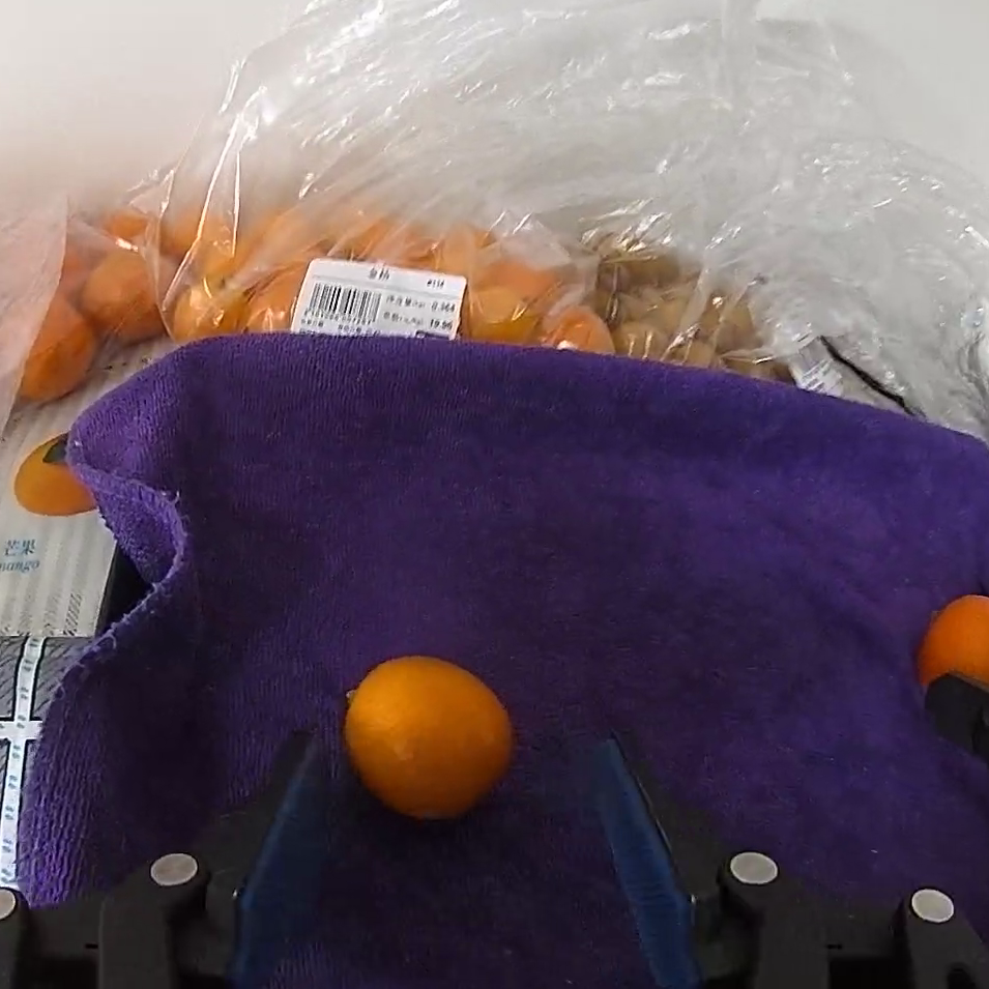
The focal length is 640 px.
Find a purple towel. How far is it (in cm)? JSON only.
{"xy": [577, 508], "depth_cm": 19.0}
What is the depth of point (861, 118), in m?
0.202
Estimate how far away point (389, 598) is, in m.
0.165
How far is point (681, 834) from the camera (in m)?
0.080
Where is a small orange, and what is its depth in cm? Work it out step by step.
Pixel: (428, 735)
Opposite edges: (365, 676), (485, 795)
Size in the image = sqrt((485 - 365)^2 + (795 - 676)^2) = 169 px
Actual size ≈ 3.4 cm
Depth = focal length * actual size / size in the image = 640 * 3.4 / 169 = 12.9 cm
